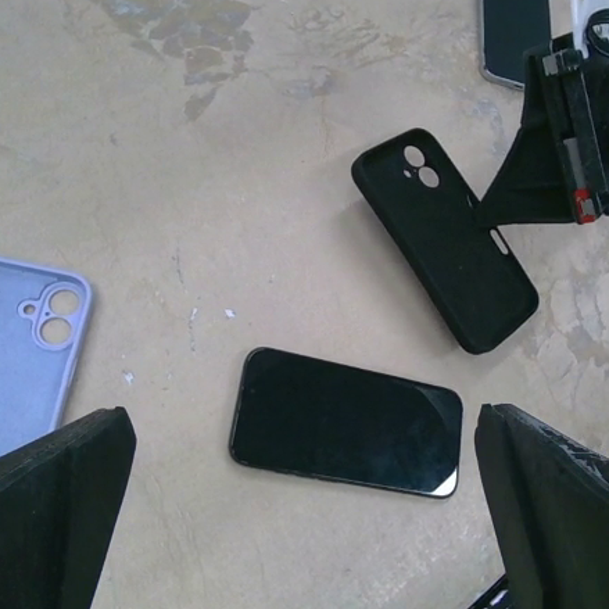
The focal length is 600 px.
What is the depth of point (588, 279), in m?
0.468
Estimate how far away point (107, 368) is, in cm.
33.7
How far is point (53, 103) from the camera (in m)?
0.376
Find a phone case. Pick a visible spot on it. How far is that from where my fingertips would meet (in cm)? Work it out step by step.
Where the fingertips would meet: at (306, 419), depth ~ 14.8 cm
Phone case: at (469, 271), depth ~ 41.6 cm
Ahead = object depth - fingertip depth = 41.6 - 14.8 = 26.8 cm
Right of the fingertips ~ 10.0 cm
Down from the fingertips ~ -5.8 cm
Total distance = sqrt(ahead**2 + right**2 + down**2) = sqrt(26.8**2 + 10.0**2 + (-5.8)**2) = 29.2 cm
